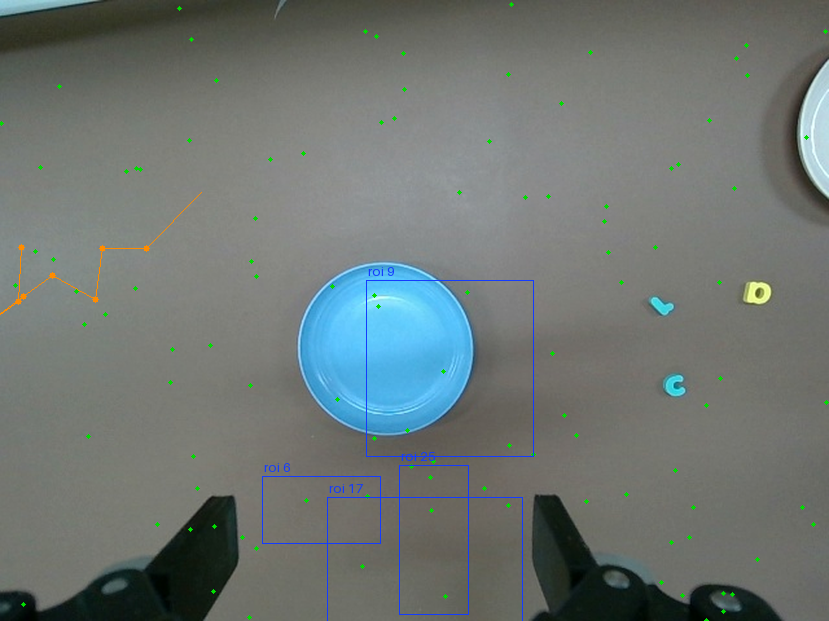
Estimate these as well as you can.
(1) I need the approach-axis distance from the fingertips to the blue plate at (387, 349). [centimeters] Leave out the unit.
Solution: 41.8
